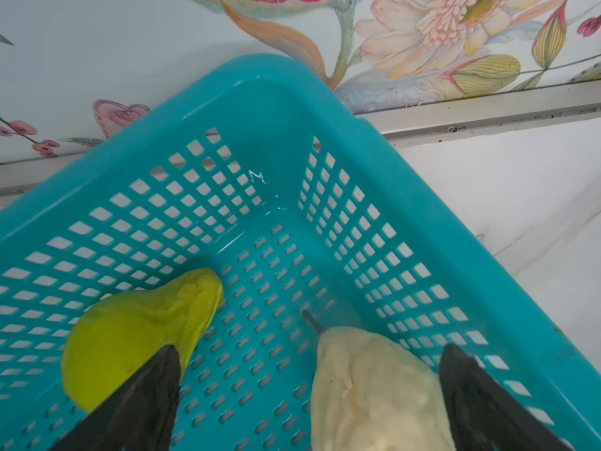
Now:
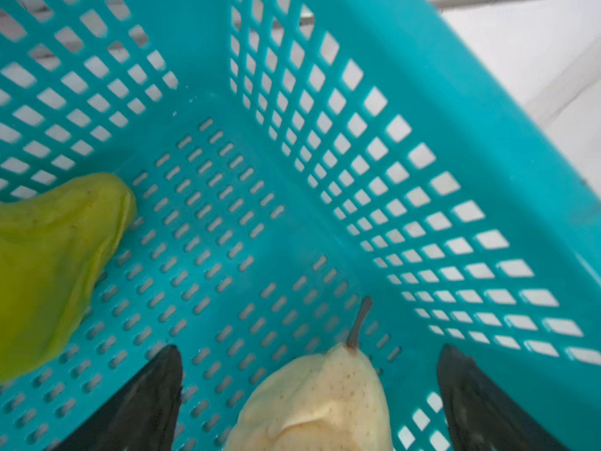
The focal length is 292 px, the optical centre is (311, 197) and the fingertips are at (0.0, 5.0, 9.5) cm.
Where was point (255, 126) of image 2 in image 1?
[314, 234]
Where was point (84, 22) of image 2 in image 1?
[202, 164]
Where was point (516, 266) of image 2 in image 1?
[518, 385]
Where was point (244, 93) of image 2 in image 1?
[308, 212]
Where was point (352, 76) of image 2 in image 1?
[389, 231]
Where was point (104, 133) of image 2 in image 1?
[208, 239]
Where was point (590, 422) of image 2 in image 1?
out of view
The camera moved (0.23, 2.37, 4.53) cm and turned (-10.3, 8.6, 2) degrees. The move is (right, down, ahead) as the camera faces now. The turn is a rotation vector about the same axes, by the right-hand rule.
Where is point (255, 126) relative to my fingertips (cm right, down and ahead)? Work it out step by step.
In image 1: (314, 234)
Lens distortion: small, but non-square pixels can throw off triangulation
Depth by eye ≈ 16.0 cm
Right of the camera ≈ -3.1 cm
Down from the camera ≈ -3.6 cm
Offset = (right, down, depth) - fingertips = (-3.1, -3.6, 16.0) - (0.0, 5.0, 9.5) = (-3.1, -8.6, 6.5) cm
Between the fingers? no
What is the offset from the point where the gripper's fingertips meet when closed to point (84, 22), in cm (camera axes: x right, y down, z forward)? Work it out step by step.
In image 1: (202, 164)
Lens distortion: small, but non-square pixels can throw off triangulation
Depth by eye ≈ 11.4 cm
Right of the camera ≈ -8.9 cm
Down from the camera ≈ -6.4 cm
Offset = (right, down, depth) - fingertips = (-8.9, -6.4, 11.4) - (0.0, 5.0, 9.5) = (-8.9, -11.4, 1.9) cm
Between the fingers? no
